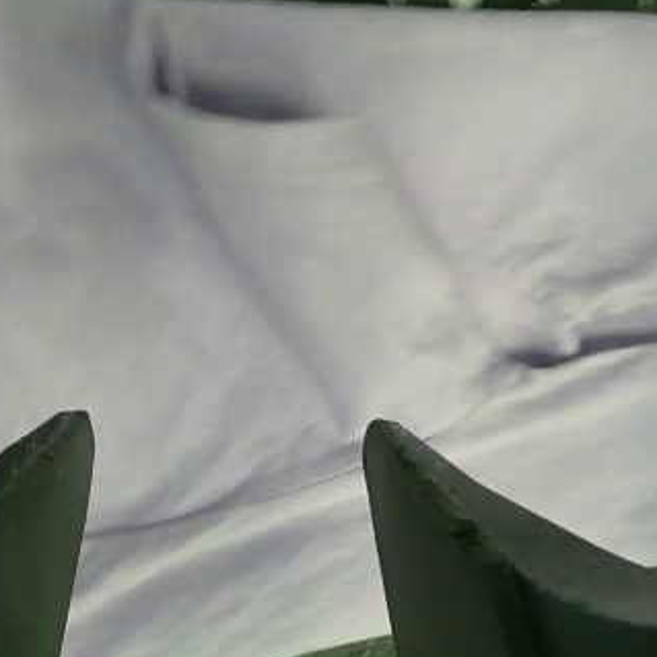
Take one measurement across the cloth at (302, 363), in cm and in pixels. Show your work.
Actual span ≈ 22.5 cm
Edges: (302, 5), (302, 651)
Span in pixels = 651 − 5 = 646 px
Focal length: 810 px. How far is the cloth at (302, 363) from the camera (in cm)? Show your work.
Depth = focal length × actual span / span in pixels = 810 × 22.5 / 646 = 28.2 cm
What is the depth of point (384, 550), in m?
0.131
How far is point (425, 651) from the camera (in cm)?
10.3
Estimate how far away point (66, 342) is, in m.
0.244
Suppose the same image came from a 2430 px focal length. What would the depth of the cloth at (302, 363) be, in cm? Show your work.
Depth = focal length × actual span / span in pixels = 2430 × 22.5 / 646 = 84.6 cm
